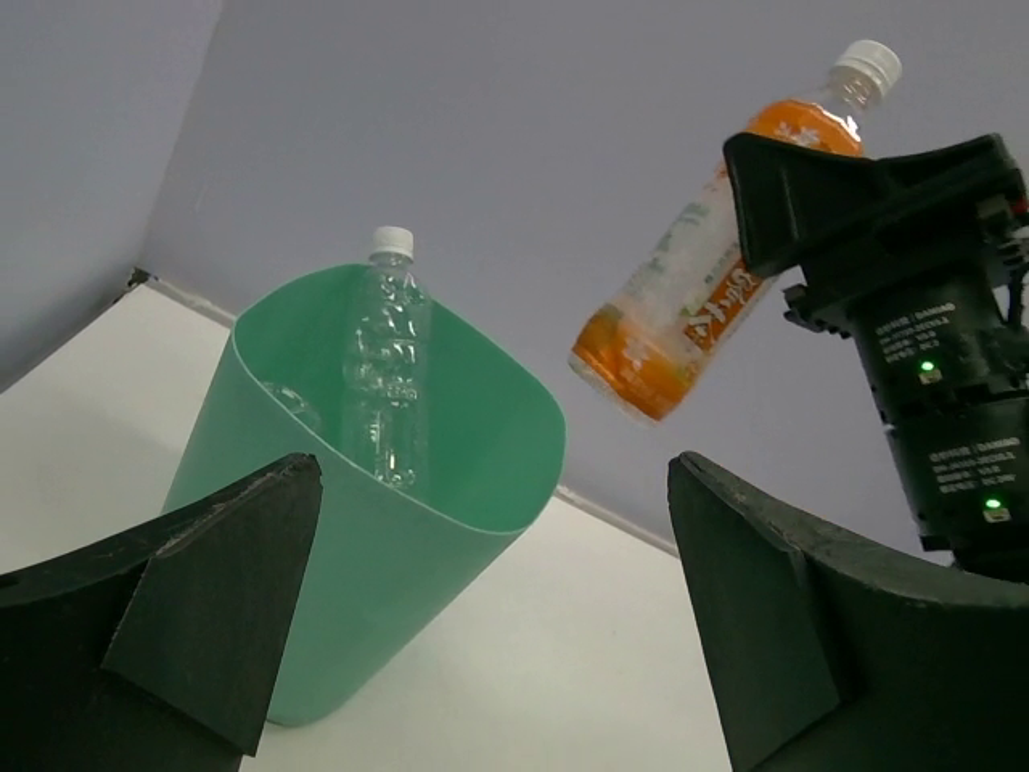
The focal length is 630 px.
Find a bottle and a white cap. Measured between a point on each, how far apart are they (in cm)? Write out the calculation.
Bottle: at (383, 438), depth ≈ 43.7 cm
White cap: at (865, 57), depth ≈ 29.6 cm
Gap across the image ≈ 32.1 cm
Depth gap = 43.7 - 29.6 = 14.1 cm
Straight-line distance = sqrt(gap across the image^2 + depth gap^2) = sqrt(32.1^2 + 14.1^2) = 35.1 cm
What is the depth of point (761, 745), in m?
0.097
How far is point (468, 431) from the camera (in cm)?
51.4
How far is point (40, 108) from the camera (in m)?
0.418
